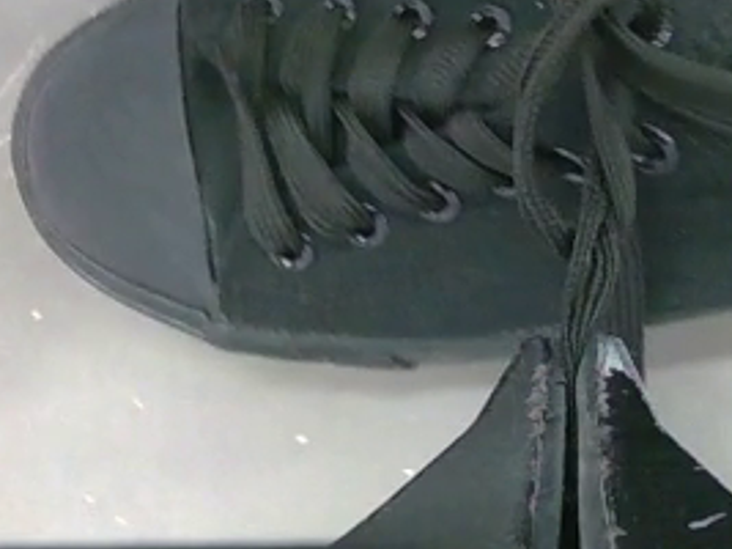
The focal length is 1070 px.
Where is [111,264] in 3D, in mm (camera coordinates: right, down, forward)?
(-52, -2, 236)

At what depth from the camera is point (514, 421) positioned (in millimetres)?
109

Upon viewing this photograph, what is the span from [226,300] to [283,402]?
45 millimetres

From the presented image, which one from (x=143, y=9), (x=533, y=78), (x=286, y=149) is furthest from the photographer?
(x=143, y=9)

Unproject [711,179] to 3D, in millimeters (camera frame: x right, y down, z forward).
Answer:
(55, -15, 166)

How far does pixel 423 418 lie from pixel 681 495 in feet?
0.523

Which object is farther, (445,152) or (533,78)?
(445,152)

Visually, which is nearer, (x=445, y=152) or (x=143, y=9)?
(x=445, y=152)

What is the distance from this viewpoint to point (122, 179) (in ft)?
0.746

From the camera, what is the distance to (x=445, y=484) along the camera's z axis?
3.69 inches

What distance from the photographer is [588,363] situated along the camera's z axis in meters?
0.130

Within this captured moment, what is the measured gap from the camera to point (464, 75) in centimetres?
17.9

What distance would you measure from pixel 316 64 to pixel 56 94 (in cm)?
6.6

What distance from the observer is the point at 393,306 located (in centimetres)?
21.1

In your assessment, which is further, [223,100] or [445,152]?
[223,100]

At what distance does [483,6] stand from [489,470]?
10.9 centimetres

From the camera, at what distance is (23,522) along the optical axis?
0.973 feet

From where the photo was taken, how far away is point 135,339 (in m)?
0.280

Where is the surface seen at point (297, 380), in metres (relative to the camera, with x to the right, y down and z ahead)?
(-0.015, 0.024, 0.260)

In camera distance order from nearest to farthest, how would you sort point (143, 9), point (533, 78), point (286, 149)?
point (533, 78)
point (286, 149)
point (143, 9)

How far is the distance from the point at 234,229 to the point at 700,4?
100mm

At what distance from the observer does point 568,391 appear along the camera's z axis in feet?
0.390

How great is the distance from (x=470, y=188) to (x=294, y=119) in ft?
0.119
